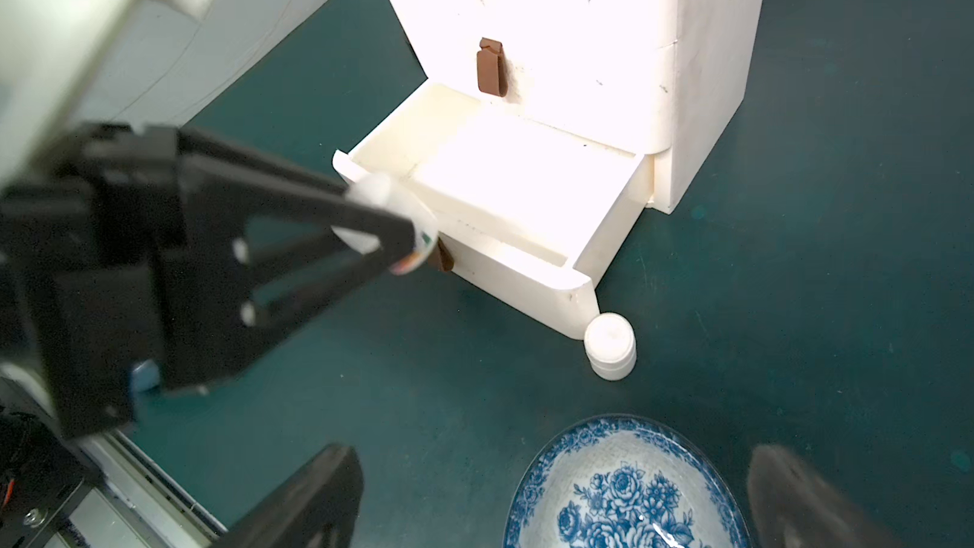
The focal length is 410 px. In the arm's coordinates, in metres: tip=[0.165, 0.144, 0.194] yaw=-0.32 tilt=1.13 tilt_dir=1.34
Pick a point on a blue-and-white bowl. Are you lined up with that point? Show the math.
Blue-and-white bowl: pixel (626, 525)
Where the gripper would land if lowered vertically: (598, 534)
Offset right in the image: about 0.016 m
Offset up in the image: about 0.004 m
Image right, in the arm's axes = (cos(yaw), sin(yaw)) = (cos(-0.32), sin(-0.32)) = (0.949, -0.315)
Image up, in the arm's axes = (-sin(yaw), cos(yaw)) = (0.315, 0.949)
Move = offset right * image right + offset up * image up = 0.016 * (0.949, -0.315) + 0.004 * (0.315, 0.949) = (0.016, -0.001) m
New position = tip + move = (0.165, 0.144) + (0.016, -0.001) = (0.181, 0.143) m
Length of the move = sqrt(0.016^2 + (-0.001)^2) = 0.016 m
Lined up (within 0.02 m)? 0.016 < 0.02, so yes
